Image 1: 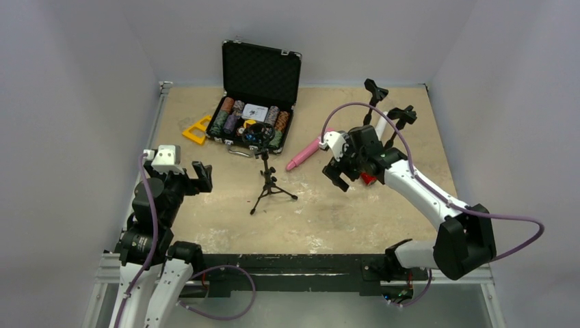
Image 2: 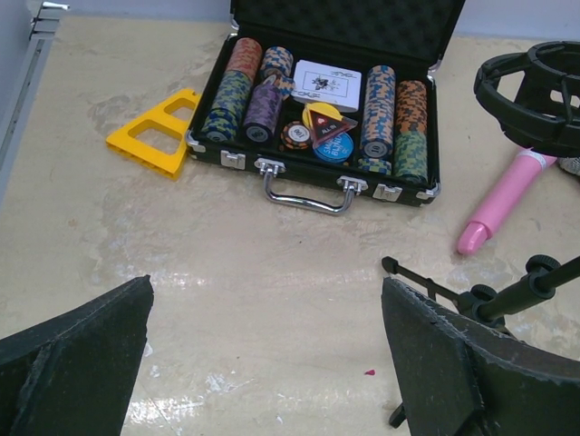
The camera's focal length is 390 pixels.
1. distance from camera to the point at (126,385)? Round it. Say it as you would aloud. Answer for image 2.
five inches
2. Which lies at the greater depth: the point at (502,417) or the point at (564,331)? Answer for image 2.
the point at (564,331)
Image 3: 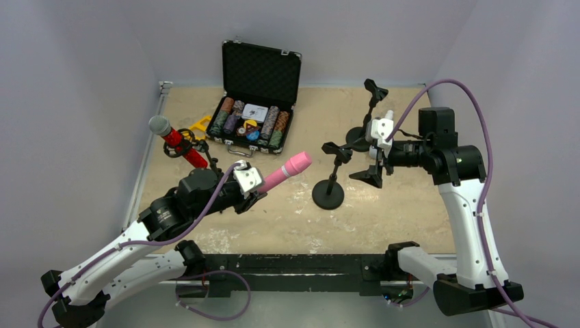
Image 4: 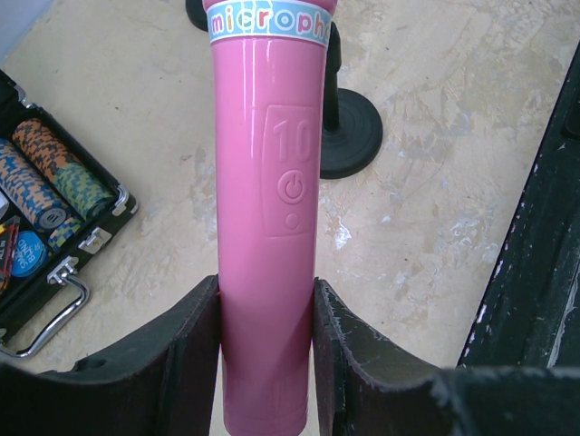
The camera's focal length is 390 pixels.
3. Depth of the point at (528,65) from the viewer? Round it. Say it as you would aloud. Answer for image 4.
seventeen inches
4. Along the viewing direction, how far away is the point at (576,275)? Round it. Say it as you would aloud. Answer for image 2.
nine inches
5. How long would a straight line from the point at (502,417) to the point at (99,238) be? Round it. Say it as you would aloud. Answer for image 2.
sixteen inches
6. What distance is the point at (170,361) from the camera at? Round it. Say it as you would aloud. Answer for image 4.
three inches
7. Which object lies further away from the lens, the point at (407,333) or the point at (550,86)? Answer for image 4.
the point at (550,86)
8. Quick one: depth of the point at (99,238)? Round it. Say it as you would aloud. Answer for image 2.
sixteen inches
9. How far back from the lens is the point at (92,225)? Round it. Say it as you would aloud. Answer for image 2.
sixteen inches
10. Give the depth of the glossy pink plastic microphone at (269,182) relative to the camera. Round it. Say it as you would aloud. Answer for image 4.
four inches
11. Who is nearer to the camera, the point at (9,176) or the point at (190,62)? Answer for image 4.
the point at (9,176)
